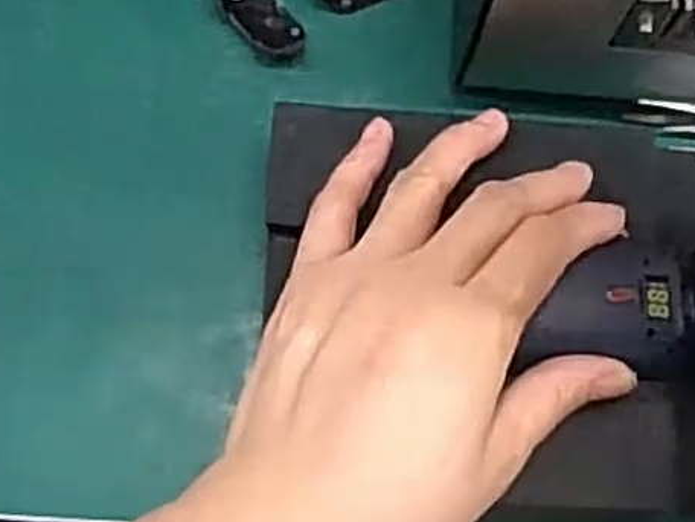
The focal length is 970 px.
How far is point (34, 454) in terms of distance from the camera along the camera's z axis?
341 mm

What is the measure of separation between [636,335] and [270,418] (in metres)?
0.121

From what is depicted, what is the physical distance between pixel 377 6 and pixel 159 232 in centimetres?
12.6

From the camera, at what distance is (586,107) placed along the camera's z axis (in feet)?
1.271

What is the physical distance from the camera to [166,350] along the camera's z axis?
0.356 meters

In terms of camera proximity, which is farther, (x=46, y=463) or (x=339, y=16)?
(x=339, y=16)

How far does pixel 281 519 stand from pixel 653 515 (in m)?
0.130

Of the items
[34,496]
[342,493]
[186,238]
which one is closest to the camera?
[342,493]

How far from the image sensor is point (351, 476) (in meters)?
0.267

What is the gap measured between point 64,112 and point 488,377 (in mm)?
214

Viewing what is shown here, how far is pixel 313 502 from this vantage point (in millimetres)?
267

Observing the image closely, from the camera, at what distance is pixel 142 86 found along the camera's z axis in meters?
0.391

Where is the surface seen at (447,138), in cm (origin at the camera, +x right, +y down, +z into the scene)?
(3.3, -4.1, 32.4)

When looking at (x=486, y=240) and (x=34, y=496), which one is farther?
(x=34, y=496)

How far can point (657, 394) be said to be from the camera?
1.052 ft

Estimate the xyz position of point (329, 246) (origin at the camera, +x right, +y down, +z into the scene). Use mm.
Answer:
(-6, -5, 308)

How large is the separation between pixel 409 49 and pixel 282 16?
53mm

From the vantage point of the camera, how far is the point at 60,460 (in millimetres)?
342

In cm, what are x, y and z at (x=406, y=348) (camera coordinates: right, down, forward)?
(1.6, 2.5, 27.3)

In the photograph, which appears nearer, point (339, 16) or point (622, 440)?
point (622, 440)

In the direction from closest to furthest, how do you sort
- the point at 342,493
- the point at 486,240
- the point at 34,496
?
1. the point at 342,493
2. the point at 486,240
3. the point at 34,496

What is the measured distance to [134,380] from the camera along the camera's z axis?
35.2cm

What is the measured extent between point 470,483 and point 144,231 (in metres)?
0.169
